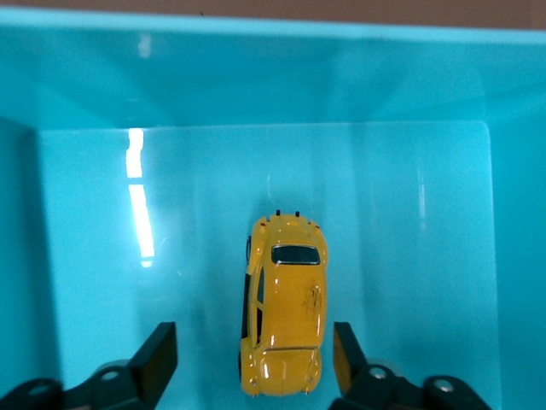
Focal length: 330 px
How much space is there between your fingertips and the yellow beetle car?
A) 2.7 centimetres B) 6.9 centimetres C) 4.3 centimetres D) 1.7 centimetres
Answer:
C) 4.3 centimetres
